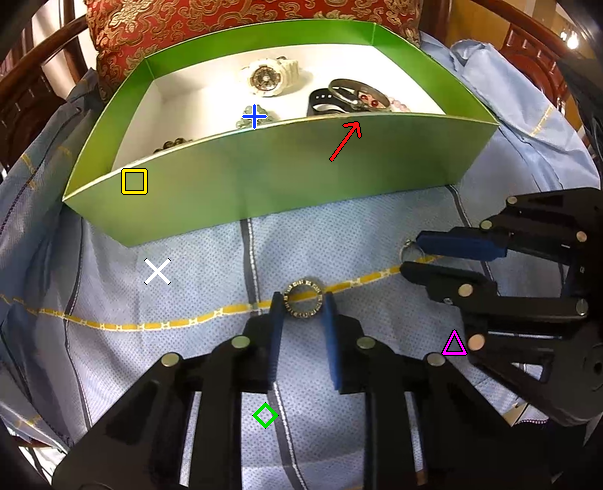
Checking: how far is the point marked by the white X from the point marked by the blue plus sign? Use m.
0.144 m
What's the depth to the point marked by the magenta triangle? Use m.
0.112 m
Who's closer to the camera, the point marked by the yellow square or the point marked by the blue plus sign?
the point marked by the yellow square
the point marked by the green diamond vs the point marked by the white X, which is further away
the point marked by the white X
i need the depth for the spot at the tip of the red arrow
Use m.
0.091 m
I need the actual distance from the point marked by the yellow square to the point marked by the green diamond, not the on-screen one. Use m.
0.137 m
